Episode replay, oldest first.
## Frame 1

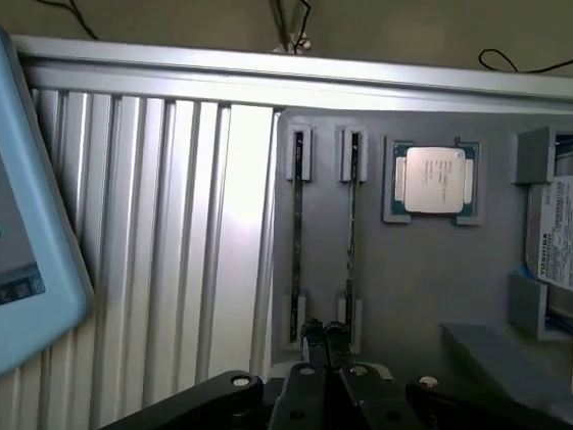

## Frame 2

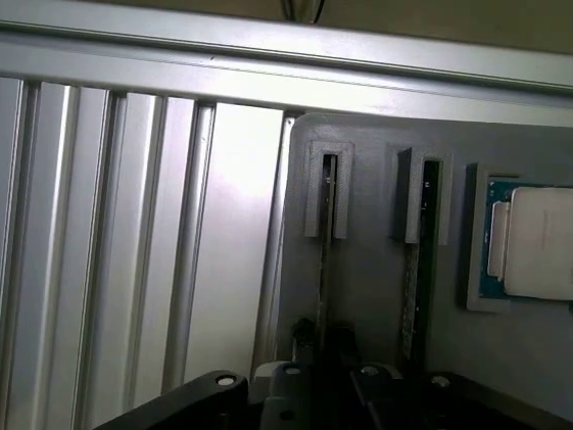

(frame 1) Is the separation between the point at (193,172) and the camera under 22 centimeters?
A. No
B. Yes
A. No
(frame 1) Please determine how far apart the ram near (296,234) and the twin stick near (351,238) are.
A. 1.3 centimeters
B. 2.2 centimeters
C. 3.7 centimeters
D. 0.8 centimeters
C. 3.7 centimeters
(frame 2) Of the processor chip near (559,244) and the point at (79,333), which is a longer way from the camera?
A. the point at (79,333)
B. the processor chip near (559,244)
A. the point at (79,333)
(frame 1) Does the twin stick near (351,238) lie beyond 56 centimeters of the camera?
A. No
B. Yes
A. No
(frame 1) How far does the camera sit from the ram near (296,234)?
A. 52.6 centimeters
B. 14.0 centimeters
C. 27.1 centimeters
C. 27.1 centimeters
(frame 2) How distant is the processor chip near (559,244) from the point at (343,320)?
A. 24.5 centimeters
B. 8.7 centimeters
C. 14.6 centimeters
B. 8.7 centimeters
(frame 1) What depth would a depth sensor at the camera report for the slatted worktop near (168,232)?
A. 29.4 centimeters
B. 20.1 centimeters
A. 29.4 centimeters
